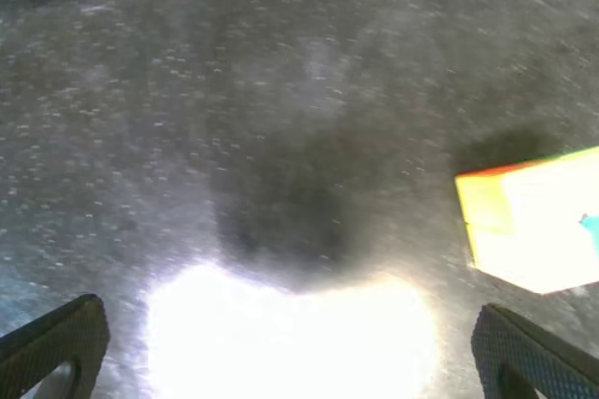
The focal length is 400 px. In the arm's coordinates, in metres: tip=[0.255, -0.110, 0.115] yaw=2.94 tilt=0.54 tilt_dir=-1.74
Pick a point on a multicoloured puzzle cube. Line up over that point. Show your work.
Multicoloured puzzle cube: pixel (558, 219)
Spot straight below the gripper: (297, 253)
Error right in the picture ≈ 0.106 m
Error up in the picture ≈ 0.022 m
Picture right, in the arm's axes = (cos(yaw), sin(yaw)) = (cos(2.94), sin(2.94)) = (-0.980, 0.200)
Picture up, in the arm's axes = (-sin(yaw), cos(yaw)) = (-0.200, -0.980)
Move = error right × picture right + error up × picture up = 0.106 × (-0.980, 0.200) + 0.022 × (-0.200, -0.980) = (-0.108, 0.000) m
Goal = tip + move = (0.255, -0.110) + (-0.108, 0.000) = (0.147, -0.110) m
Distance to move = √((-0.108)² + 0.000²) = 0.108 m
Lined up before moving (within 0.02 m)? 0.108 ≥ 0.02, so no
